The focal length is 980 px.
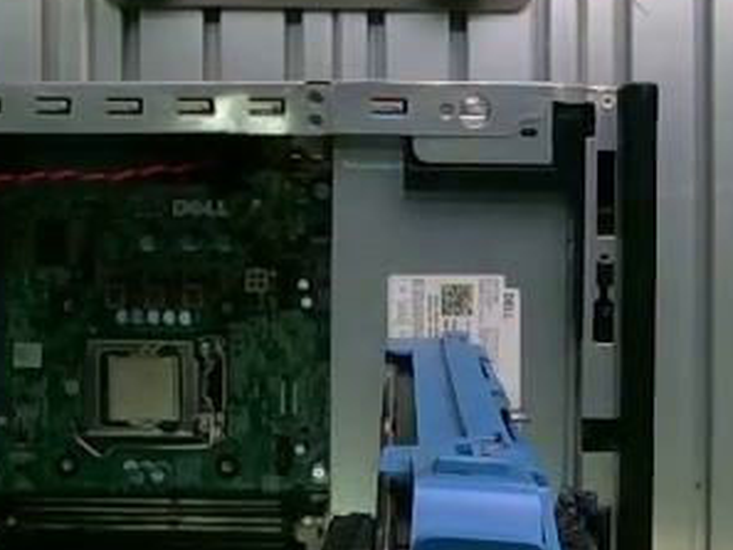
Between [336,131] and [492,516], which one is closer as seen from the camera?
[492,516]

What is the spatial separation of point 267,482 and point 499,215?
0.702 feet

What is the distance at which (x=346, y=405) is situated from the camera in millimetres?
321

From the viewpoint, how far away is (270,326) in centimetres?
46.2

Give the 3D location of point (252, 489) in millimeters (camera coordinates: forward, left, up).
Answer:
(471, 53, -99)

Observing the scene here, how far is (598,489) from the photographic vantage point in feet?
1.02

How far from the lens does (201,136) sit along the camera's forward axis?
304 mm

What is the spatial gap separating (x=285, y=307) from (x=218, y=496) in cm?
9.4

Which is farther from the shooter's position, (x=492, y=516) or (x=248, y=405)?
(x=248, y=405)

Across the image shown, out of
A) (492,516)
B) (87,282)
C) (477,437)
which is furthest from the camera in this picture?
(87,282)

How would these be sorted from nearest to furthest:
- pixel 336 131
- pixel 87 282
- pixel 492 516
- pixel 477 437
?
pixel 492 516, pixel 477 437, pixel 336 131, pixel 87 282

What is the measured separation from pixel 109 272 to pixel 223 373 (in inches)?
2.79

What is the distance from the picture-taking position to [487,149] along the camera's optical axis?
29.9cm

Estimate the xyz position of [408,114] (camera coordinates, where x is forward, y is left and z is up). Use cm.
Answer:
(29.8, -1.3, 5.0)

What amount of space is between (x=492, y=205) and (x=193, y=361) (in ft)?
0.66

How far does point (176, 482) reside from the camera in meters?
0.47

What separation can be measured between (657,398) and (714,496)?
56 mm

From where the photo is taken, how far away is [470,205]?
0.31m

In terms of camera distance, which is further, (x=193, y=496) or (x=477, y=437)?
(x=193, y=496)

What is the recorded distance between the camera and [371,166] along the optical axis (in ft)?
1.03

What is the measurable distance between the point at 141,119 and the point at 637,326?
0.544 feet

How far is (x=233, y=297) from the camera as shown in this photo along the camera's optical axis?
46.1 centimetres

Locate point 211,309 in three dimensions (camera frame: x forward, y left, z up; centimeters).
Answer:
(46.1, 7.2, -1.5)
